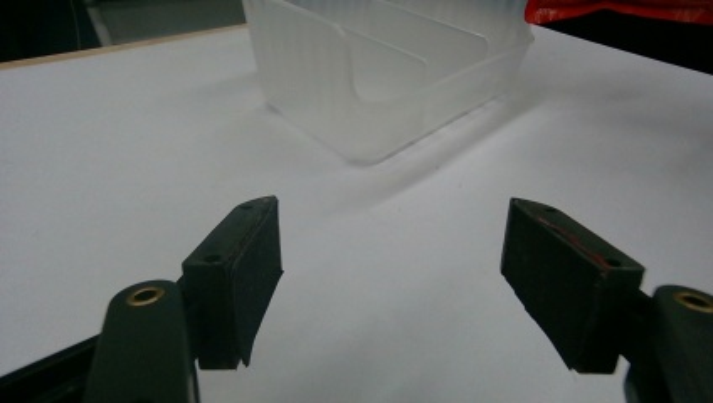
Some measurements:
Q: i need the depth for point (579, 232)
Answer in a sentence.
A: That's 3.1 inches.
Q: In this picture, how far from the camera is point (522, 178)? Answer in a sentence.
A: The camera is 10.2 inches from point (522, 178).
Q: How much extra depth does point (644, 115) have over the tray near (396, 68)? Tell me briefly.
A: Around 3.6 inches deeper.
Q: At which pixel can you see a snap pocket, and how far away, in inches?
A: I can't spot any snap pocket.
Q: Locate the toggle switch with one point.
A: This image doesn't seem to have a toggle switch in it.
